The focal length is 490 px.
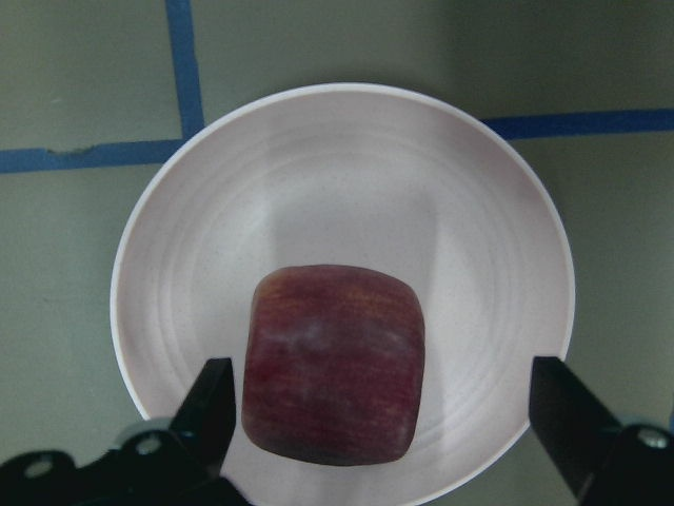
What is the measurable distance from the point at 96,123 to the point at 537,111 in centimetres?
18.8

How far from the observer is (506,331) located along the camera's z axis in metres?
0.231

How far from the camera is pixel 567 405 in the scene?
4.71 inches

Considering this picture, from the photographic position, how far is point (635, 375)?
254 mm

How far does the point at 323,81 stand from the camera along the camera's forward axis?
206 mm

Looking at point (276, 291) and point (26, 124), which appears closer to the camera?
point (276, 291)

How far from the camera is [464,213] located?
21.6cm

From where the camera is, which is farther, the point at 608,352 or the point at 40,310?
the point at 608,352

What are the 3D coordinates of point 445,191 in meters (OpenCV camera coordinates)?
(0.043, -0.026, 0.212)

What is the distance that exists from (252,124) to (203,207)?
43 mm

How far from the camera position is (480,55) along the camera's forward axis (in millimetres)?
206

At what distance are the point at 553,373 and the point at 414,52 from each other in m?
0.139

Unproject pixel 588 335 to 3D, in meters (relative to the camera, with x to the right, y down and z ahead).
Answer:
(0.121, 0.042, 0.246)

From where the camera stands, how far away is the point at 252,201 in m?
0.213

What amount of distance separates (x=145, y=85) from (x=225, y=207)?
2.31 inches

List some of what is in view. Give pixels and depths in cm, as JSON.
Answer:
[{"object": "apple", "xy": [332, 380], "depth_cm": 15.8}, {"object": "plate", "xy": [348, 179], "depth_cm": 21.3}]

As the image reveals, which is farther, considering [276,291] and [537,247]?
[537,247]

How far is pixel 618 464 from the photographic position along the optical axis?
0.092 m
